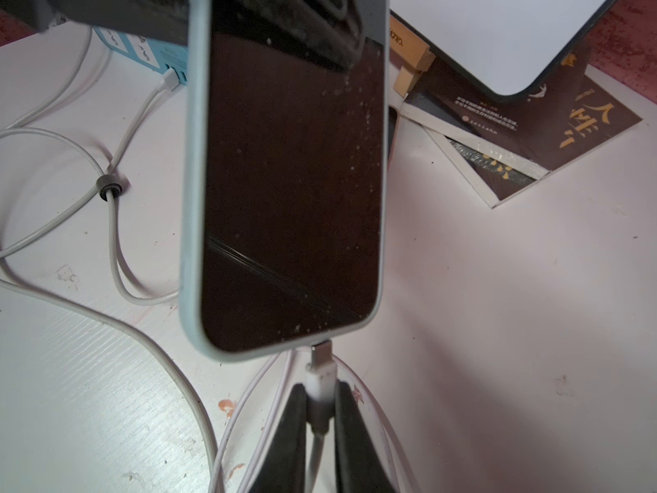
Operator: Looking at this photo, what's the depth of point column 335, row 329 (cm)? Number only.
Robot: 9.1
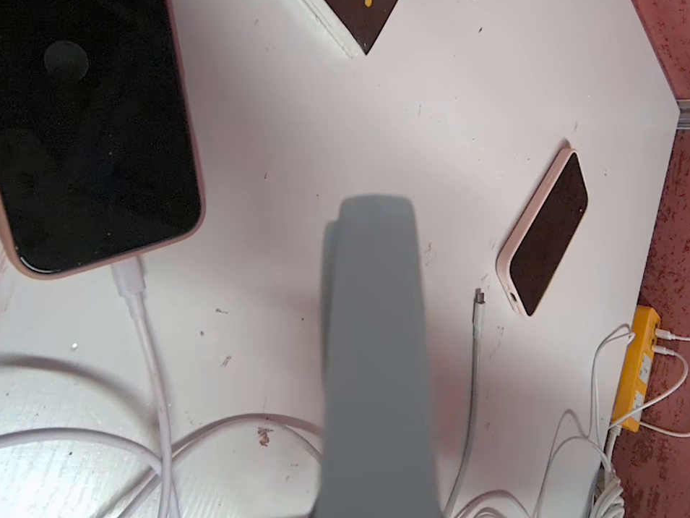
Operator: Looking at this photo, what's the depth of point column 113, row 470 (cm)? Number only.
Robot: 22.9
